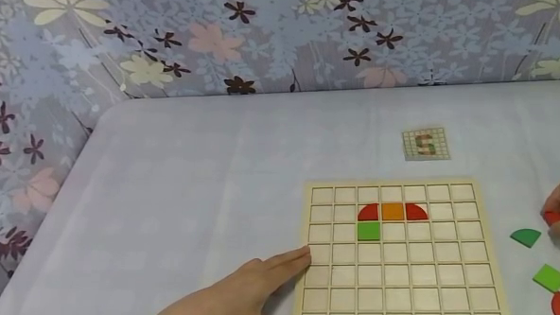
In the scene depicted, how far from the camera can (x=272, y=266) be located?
488 mm

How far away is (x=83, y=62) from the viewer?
72.4cm

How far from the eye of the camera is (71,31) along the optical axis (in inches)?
26.63

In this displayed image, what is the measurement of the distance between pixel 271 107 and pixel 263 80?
0.05 metres

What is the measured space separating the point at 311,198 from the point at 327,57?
0.788ft

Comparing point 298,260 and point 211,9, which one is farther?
point 211,9

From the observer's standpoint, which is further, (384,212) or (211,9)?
(211,9)

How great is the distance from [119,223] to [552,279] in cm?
52.2

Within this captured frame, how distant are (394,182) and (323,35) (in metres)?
0.25

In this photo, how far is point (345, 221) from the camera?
1.831ft

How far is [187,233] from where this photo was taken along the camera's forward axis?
59.2 centimetres

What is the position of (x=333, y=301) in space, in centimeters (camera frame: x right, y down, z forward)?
(5.9, 17.1, 49.4)

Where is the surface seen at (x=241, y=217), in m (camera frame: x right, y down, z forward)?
(-0.047, 0.084, 0.593)

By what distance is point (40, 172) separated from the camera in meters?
0.66

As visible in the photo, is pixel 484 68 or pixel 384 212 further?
pixel 484 68

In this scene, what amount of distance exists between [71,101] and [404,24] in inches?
19.85

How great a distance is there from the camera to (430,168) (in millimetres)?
588

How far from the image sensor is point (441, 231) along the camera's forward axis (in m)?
0.52

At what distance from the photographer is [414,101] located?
0.69 m

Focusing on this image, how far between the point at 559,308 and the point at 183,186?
481 millimetres

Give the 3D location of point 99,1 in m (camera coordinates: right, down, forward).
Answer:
(-0.239, -0.233, 0.637)
